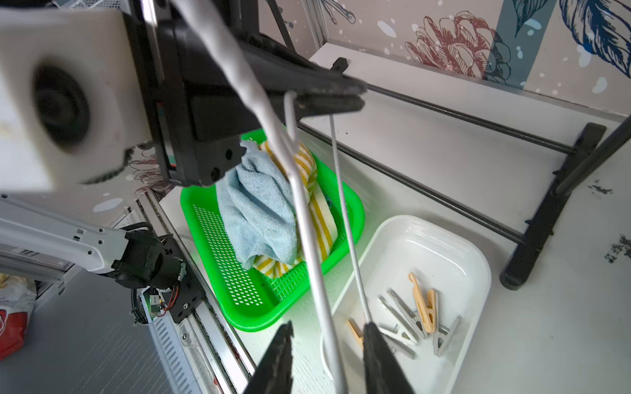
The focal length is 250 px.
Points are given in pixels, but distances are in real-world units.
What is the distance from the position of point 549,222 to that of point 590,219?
0.222 ft

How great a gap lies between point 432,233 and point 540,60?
0.420 m

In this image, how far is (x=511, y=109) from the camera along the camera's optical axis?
490mm

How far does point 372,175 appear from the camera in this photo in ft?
1.724

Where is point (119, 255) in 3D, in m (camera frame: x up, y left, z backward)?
(-0.092, 0.330, -0.436)

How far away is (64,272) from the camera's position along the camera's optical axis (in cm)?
69.1

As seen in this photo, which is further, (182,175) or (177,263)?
(177,263)

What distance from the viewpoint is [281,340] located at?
0.273 ft

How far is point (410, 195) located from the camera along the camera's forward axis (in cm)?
47.5

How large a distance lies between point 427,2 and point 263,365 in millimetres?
725

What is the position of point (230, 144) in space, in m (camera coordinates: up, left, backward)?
(0.029, 0.050, -0.149)

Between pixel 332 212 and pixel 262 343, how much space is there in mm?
251

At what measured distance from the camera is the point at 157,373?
1.547 feet

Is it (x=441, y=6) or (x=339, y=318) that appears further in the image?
(x=441, y=6)

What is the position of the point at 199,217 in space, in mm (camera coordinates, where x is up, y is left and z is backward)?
(-39, 236, -520)

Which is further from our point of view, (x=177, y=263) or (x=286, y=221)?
(x=177, y=263)

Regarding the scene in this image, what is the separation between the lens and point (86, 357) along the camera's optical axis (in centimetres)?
53.7

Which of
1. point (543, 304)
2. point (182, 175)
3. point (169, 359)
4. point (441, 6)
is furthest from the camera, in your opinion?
point (441, 6)

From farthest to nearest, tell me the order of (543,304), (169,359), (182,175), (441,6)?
(441,6) → (169,359) → (543,304) → (182,175)

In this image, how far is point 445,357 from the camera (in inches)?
13.07

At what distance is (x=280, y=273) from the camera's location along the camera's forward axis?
1.533ft

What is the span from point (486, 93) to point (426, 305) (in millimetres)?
453

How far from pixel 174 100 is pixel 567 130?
62.1cm
